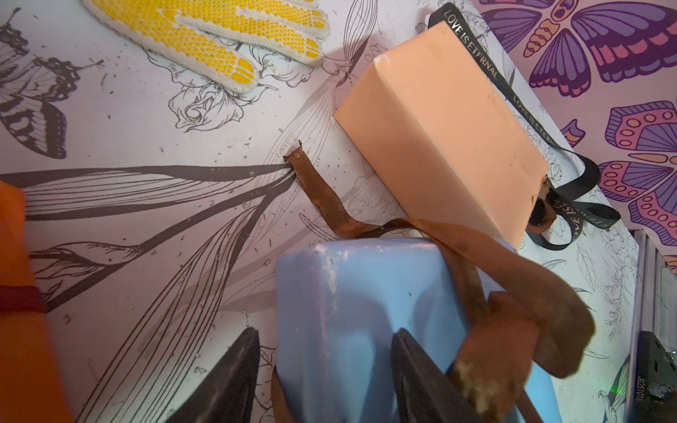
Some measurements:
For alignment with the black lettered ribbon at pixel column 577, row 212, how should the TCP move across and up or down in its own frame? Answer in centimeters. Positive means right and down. 31.2, 5.0
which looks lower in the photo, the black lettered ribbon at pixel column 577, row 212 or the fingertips The fingertips.
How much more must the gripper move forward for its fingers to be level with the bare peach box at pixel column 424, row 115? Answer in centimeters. 11.8
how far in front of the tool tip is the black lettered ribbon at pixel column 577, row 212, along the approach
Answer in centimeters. 19.9
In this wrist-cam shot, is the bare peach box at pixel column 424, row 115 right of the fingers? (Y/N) Y.
